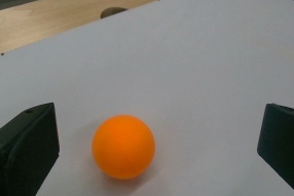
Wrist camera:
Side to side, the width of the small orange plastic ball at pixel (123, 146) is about 1.5 inches.
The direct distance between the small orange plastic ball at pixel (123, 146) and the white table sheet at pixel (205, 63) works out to 5.7 inches.
